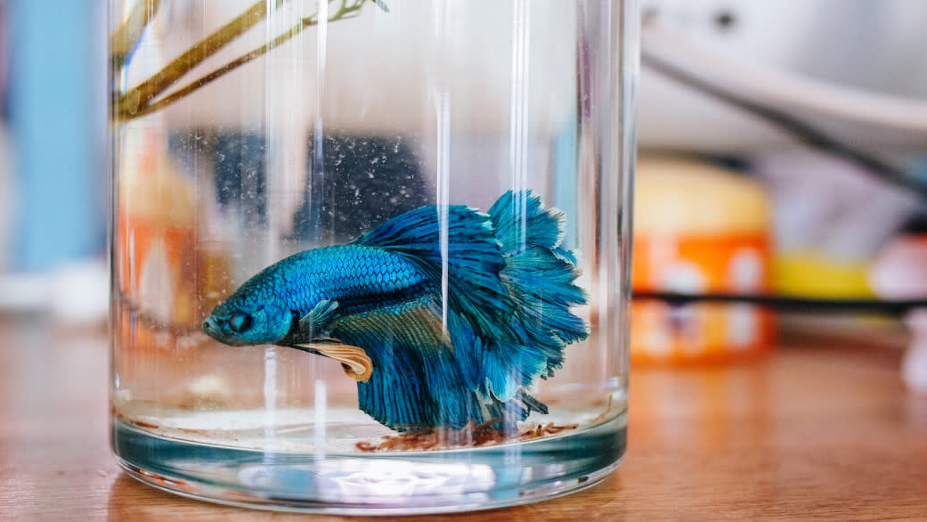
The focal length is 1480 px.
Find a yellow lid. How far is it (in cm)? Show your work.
Location: (696, 200)
Opposite edges: (635, 191), (768, 208)
Apparent size = sqrt((768 - 635)^2 + (208 - 191)^2) = 134 px
True size: about 6.5 cm
Depth = focal length * true size / apparent size = 1480 * 6.5 / 134 = 71.8 cm
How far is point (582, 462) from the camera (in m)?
0.399
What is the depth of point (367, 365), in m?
0.376
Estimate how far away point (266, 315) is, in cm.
37.5
